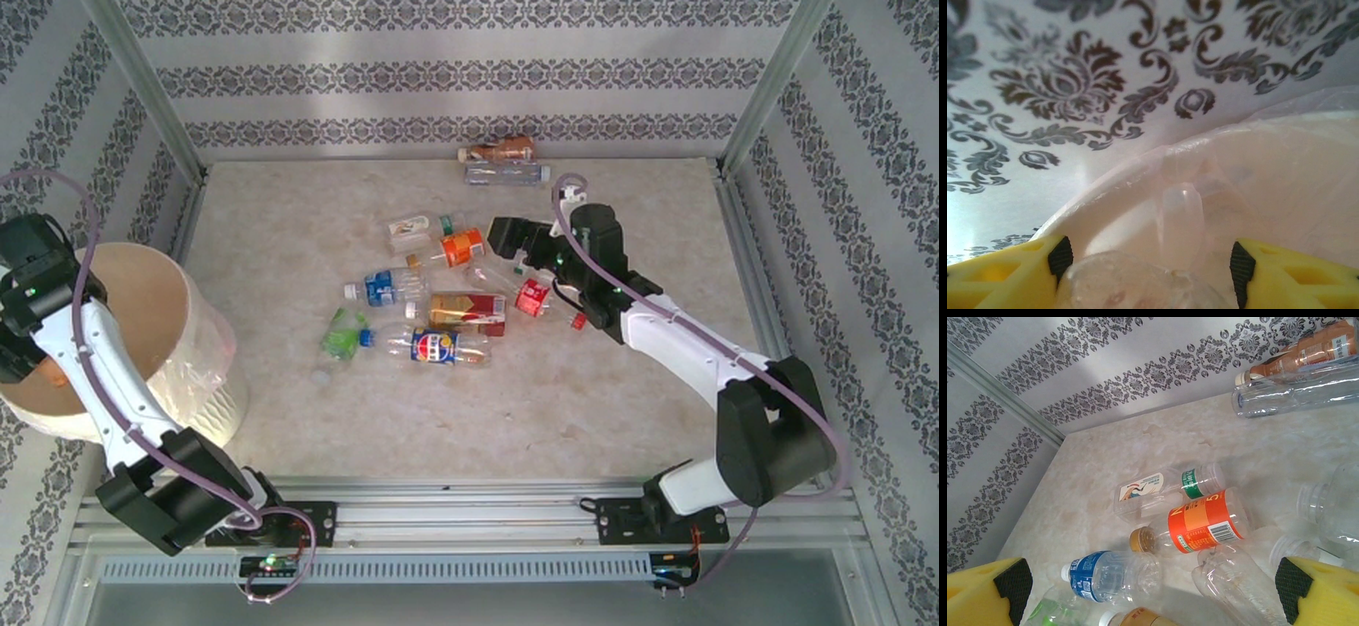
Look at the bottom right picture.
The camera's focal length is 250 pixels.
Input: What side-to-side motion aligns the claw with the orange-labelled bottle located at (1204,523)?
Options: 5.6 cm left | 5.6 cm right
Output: 5.6 cm right
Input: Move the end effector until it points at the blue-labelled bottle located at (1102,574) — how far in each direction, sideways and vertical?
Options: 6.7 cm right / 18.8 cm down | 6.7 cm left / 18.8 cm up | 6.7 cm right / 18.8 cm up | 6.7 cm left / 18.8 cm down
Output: 6.7 cm left / 18.8 cm down
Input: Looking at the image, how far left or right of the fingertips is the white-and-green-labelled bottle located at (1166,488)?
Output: 1.8 cm right.
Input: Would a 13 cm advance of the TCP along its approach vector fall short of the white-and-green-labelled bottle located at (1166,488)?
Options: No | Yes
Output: Yes
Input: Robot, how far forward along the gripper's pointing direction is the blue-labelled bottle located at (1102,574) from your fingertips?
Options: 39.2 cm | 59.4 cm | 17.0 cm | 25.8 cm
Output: 17.0 cm
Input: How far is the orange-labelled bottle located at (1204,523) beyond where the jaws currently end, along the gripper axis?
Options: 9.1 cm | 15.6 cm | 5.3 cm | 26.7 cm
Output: 15.6 cm
